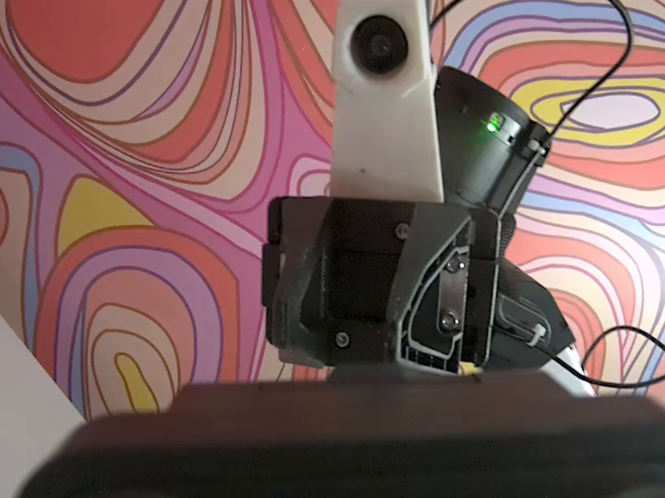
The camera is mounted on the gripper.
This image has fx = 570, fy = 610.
Compare the depth of point (67,68) and point (533,287); which is closer to the camera? Answer in a sentence.

Point (533,287) is in front.

Estimate how far from the lens point (61,396) is. No need to be exact. Tell me briefly.

Close to 647 millimetres.

What's the depth to point (89,31)? No need to be exact. Tell me briefly.

Around 669 millimetres.

For the log: distance between point (122,290) and point (231,61)? No need to be exact. Tell me briefly.

283 millimetres or so.

How far does the camera sit from point (231,61)? No need to be exact. Answer in a sentence.

The camera is 679 millimetres from point (231,61).

